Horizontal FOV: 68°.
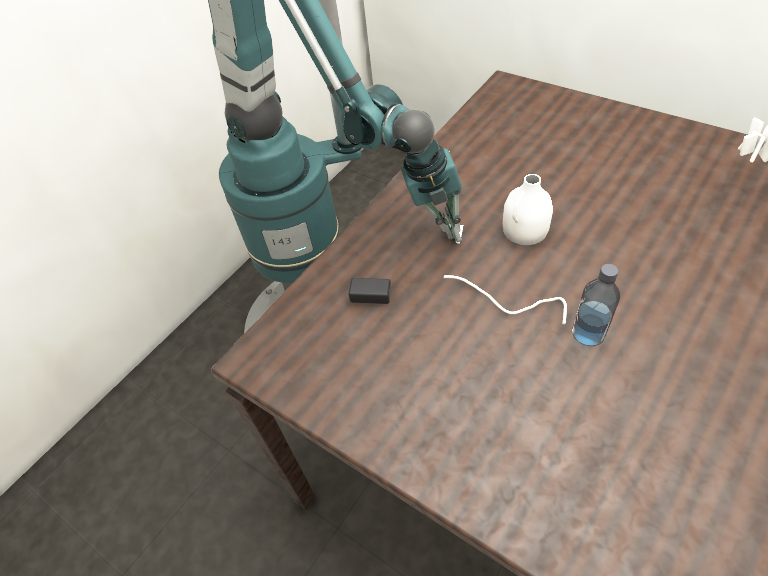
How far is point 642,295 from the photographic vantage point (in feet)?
3.967

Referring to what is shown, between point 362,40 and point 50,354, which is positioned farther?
point 362,40

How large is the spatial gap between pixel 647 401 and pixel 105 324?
5.493 feet

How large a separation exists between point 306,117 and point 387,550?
1672 mm

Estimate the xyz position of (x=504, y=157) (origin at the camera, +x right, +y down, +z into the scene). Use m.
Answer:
(0.327, -0.354, 1.536)

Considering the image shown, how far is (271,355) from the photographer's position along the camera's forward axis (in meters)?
1.197

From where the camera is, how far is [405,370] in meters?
1.145

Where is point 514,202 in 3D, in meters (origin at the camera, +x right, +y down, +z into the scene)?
(0.294, -0.192, 1.273)

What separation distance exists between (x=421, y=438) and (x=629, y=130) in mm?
1067

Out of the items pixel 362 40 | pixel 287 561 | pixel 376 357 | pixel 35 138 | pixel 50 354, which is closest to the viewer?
pixel 376 357

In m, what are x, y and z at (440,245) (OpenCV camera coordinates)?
(0.135, -0.102, 1.353)

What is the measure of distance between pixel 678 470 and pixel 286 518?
1154mm

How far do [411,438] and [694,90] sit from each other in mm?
1510

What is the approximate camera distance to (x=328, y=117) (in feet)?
8.146

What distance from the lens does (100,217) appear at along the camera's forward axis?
1.738 metres

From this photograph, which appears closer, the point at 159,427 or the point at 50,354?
the point at 50,354

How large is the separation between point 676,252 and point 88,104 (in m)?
1.565

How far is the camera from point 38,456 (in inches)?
74.85

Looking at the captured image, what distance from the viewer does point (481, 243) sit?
1345 millimetres

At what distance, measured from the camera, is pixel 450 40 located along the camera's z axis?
2.199m

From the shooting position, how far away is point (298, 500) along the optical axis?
1.665 metres

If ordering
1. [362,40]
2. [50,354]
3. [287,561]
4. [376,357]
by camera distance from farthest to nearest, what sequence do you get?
[362,40], [50,354], [287,561], [376,357]

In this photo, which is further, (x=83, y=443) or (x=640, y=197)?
(x=83, y=443)
